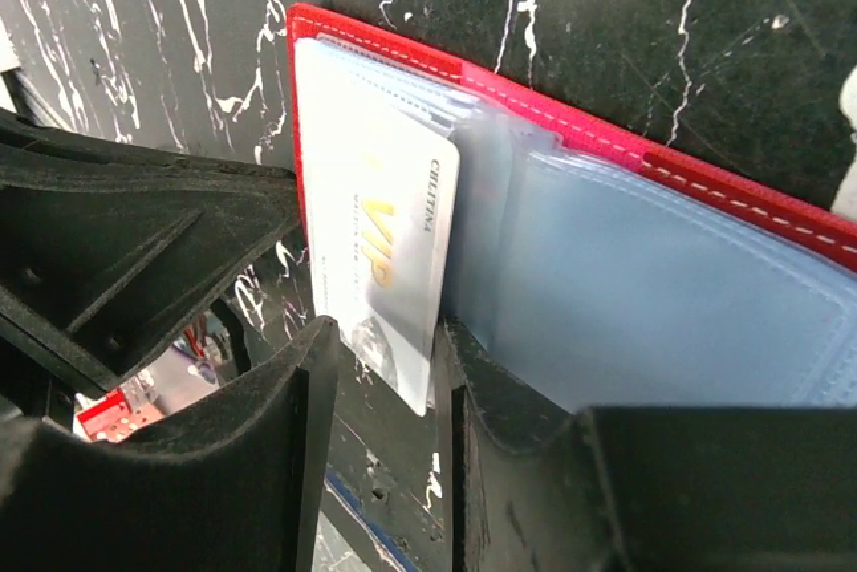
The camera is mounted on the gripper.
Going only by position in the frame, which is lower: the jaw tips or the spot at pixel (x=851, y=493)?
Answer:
The spot at pixel (x=851, y=493)
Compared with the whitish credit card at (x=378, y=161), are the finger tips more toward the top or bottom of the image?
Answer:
Bottom
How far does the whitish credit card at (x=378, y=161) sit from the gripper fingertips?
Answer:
About 4.4 cm
